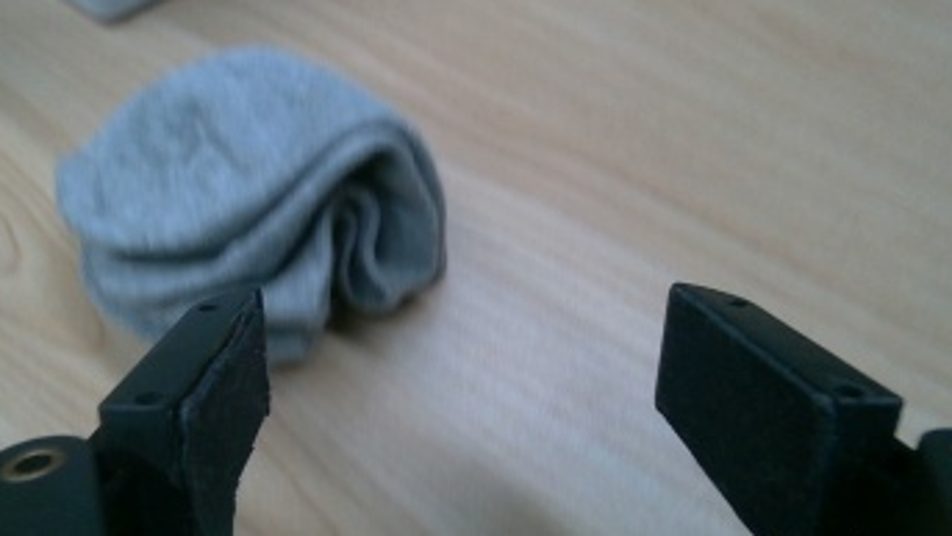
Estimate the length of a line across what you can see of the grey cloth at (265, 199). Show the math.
True span ≈ 8.0 cm
Opposite edges: (88, 293), (407, 124)
Apparent span = √((407 - 88)² + (293 - 124)²) = 361 px
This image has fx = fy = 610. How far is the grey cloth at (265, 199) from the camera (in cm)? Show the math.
Depth = focal length · true span / apparent span = 610 · 8.0 / 361 = 13.5 cm
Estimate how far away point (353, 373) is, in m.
0.146
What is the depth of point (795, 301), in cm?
16.1
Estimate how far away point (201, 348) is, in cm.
7.6
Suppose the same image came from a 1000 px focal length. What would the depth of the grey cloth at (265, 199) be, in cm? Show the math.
Depth = focal length · true span / apparent span = 1000 · 8.0 / 361 = 22.2 cm
